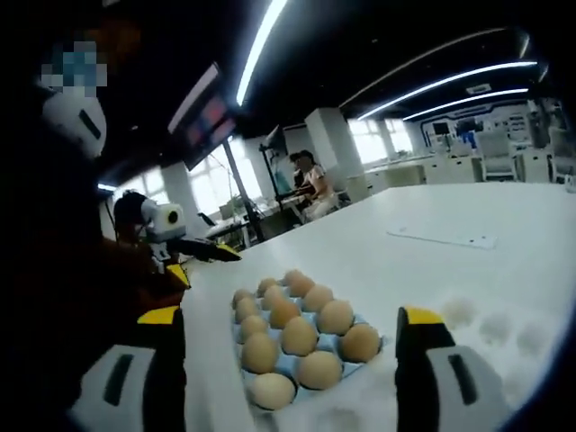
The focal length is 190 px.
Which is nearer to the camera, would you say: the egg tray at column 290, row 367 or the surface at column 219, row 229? The egg tray at column 290, row 367
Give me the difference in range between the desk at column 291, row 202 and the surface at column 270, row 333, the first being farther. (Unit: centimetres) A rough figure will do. 204 centimetres
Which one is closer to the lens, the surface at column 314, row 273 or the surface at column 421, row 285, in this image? The surface at column 421, row 285
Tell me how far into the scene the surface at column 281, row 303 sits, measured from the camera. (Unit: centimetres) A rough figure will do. 24 centimetres
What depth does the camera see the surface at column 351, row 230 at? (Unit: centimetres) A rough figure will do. 58 centimetres
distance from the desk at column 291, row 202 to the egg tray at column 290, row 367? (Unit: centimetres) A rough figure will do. 212 centimetres
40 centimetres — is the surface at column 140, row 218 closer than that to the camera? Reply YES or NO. YES
